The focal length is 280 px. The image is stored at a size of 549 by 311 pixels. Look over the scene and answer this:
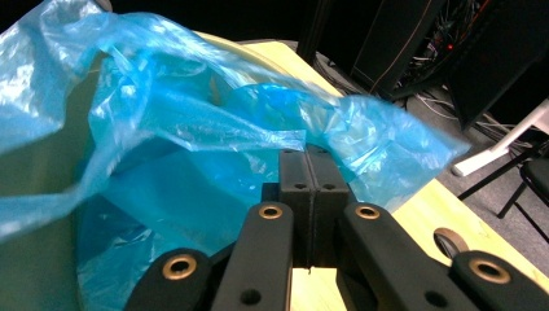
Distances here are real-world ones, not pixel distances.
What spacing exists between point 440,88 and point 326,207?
2267 millimetres

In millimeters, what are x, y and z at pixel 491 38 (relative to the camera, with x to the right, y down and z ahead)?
(1178, -634, 1515)

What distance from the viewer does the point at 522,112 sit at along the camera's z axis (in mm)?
1594

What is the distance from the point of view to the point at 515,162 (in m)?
0.913

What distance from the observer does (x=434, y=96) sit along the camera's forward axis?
1892mm

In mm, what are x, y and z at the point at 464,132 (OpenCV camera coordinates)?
(1152, -135, 1694)

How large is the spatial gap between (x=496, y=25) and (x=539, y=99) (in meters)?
0.462

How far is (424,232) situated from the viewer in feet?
1.249

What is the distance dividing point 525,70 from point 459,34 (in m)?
0.574

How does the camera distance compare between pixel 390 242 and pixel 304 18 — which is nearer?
pixel 390 242

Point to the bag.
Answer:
(290,139)

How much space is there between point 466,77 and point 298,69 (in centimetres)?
150.1

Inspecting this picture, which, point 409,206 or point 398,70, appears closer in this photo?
point 409,206

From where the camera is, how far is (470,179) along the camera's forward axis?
4.687ft

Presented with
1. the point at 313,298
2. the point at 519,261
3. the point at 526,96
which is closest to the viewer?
the point at 313,298

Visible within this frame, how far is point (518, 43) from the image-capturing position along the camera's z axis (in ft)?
4.258

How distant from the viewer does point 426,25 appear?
51.38 inches

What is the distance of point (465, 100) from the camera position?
1.579 m
